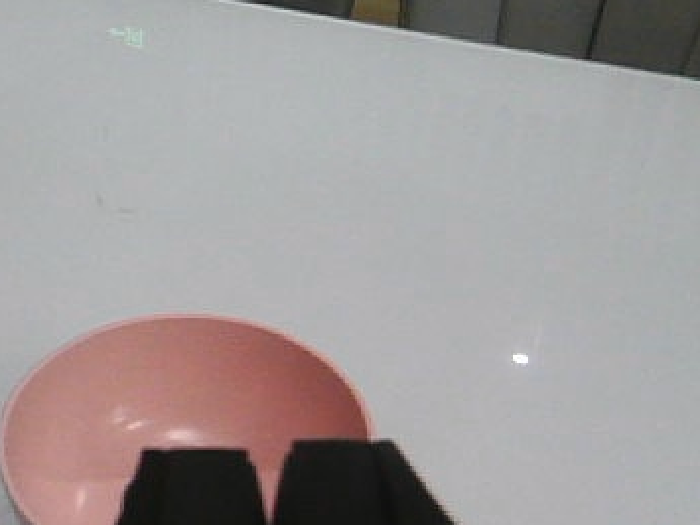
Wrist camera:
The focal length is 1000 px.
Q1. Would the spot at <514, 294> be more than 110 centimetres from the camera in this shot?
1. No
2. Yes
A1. 1. No

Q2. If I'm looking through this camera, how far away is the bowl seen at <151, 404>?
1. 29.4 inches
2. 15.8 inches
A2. 2. 15.8 inches

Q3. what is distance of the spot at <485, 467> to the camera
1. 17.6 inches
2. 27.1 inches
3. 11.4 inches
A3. 1. 17.6 inches

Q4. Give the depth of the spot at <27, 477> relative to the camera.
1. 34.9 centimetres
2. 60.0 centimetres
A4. 1. 34.9 centimetres

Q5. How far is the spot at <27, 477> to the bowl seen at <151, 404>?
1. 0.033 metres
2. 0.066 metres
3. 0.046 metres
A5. 2. 0.066 metres

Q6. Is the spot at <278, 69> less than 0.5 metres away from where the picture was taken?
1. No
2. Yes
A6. 1. No

